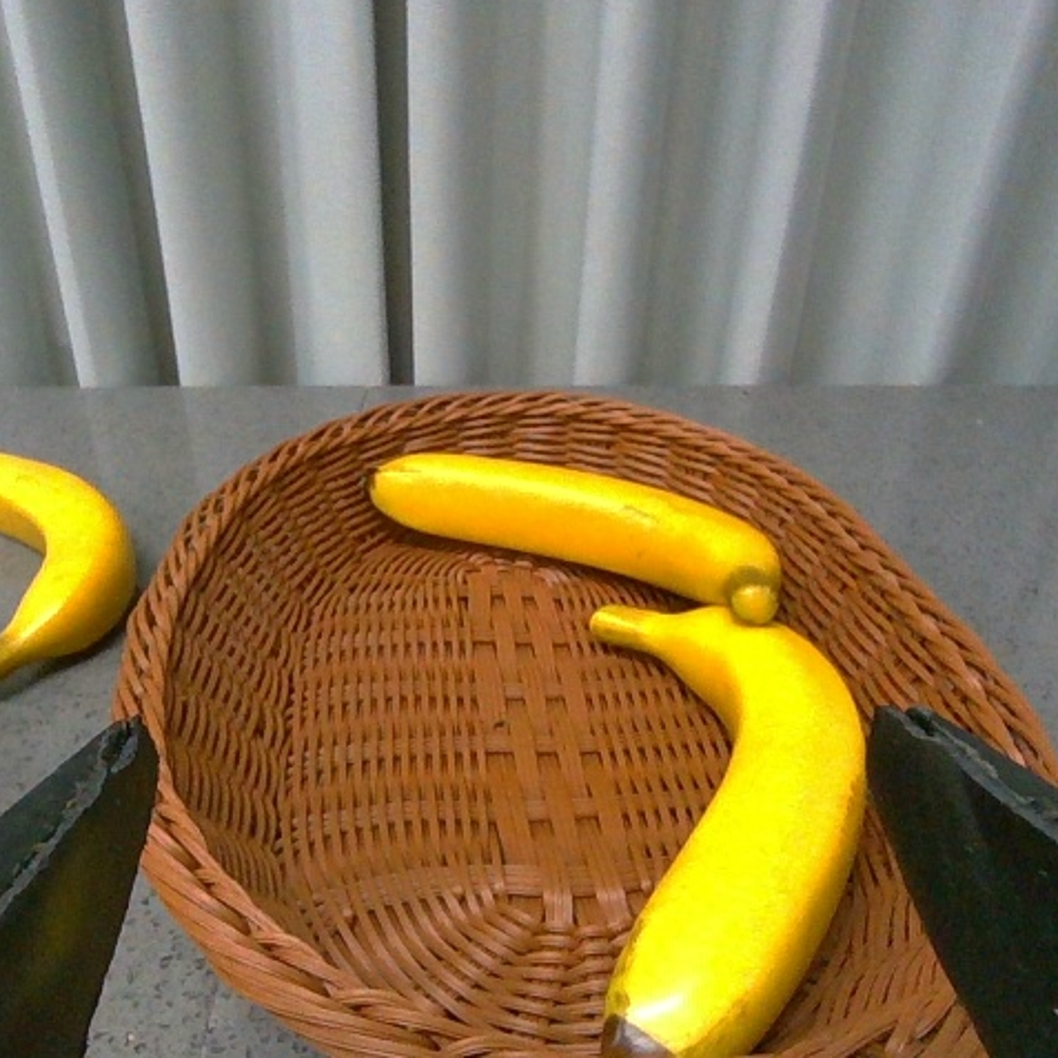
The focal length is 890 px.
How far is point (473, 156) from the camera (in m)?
0.579
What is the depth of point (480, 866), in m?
0.263
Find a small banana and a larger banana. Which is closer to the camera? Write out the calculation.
Small banana: pixel (650, 535), depth ~ 35.4 cm
Larger banana: pixel (726, 937), depth ~ 19.5 cm
Compare the depths: 19.5 < 35.4
Answer: larger banana
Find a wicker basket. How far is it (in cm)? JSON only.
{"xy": [429, 792], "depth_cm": 28.7}
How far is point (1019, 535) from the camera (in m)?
0.443
